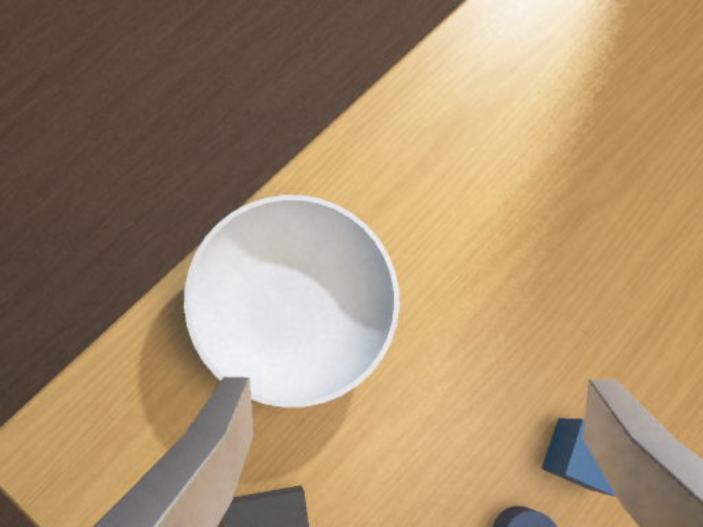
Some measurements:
<question>Tell me: the cube at (574, 457) or point (666, 88), which is nearer the camera?
(A) the cube at (574, 457)
(B) point (666, 88)</question>
<answer>(A) the cube at (574, 457)</answer>
<question>Does the bowl at (291, 299) lie beyond 80 cm of the camera?
(A) No
(B) Yes</question>
<answer>(A) No</answer>
<question>hey which is further back, point (52, 192) or point (430, 479)
(A) point (430, 479)
(B) point (52, 192)</question>
<answer>(B) point (52, 192)</answer>
<question>Camera-to-point (398, 430) range?
(A) 40.0 cm
(B) 68.8 cm</question>
<answer>(A) 40.0 cm</answer>
<question>Camera-to-point (59, 475) range?
(A) 55.7 cm
(B) 36.9 cm</question>
<answer>(B) 36.9 cm</answer>
<question>From this vantage point, how far off is point (364, 239)?
(A) 61.9 cm
(B) 97.0 cm
(C) 39.5 cm</question>
<answer>(C) 39.5 cm</answer>
